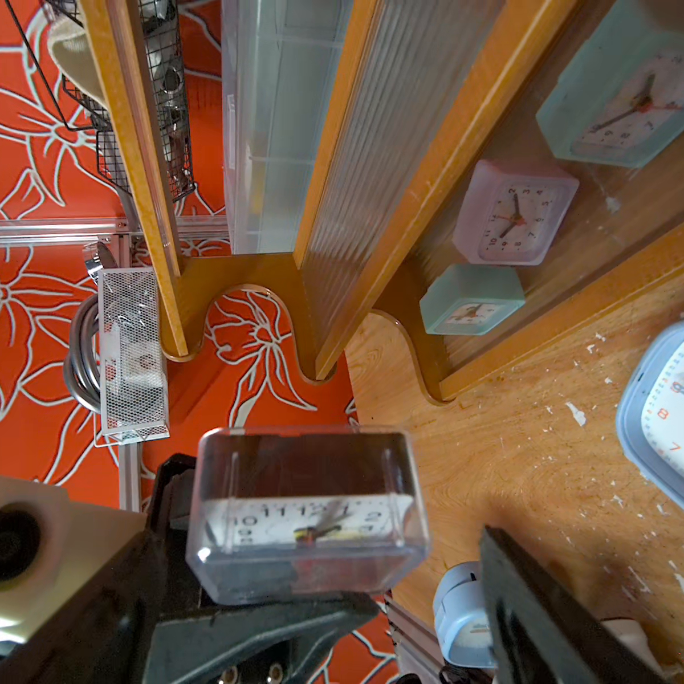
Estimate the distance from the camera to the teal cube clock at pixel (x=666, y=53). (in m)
Depth: 0.161 m.

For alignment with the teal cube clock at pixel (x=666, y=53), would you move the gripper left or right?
I'd say right.

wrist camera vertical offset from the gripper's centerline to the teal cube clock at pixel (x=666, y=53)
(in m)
Roughly 0.114 m up.

